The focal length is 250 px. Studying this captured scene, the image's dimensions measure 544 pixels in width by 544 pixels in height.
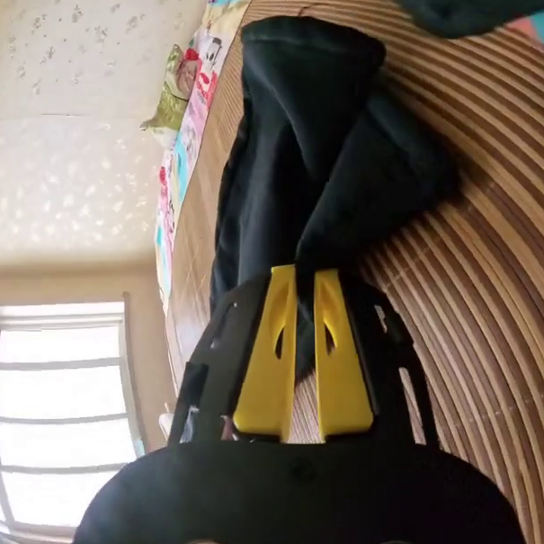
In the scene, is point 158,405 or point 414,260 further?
point 158,405

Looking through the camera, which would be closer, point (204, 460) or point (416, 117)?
point (204, 460)

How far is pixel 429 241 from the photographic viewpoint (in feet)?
0.42

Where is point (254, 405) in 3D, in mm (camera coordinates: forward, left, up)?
(64, 5, -37)

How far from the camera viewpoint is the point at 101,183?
55.03 inches

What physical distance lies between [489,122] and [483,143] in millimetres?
13

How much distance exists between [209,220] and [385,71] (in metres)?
0.46

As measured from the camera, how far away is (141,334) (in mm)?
1898

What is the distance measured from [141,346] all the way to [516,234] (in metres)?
2.21

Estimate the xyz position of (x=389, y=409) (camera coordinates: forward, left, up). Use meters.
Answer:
(0.057, -0.031, -0.038)

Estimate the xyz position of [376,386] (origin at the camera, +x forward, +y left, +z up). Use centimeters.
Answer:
(6.4, -2.9, -3.3)

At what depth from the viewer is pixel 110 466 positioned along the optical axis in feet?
4.37

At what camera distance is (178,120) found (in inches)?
39.19

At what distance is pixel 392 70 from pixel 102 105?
1531mm

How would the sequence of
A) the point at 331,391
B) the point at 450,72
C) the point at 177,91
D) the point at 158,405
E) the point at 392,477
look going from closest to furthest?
the point at 392,477 < the point at 331,391 < the point at 450,72 < the point at 177,91 < the point at 158,405

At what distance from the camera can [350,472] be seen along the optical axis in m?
0.04

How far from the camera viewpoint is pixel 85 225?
1.60 meters

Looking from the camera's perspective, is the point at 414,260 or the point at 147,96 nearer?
the point at 414,260

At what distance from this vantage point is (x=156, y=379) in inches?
69.10

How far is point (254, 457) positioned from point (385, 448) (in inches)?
1.16

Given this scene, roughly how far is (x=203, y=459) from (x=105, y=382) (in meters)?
2.33

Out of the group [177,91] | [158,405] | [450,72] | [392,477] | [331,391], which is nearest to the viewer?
[392,477]

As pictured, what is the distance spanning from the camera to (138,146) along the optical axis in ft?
4.23
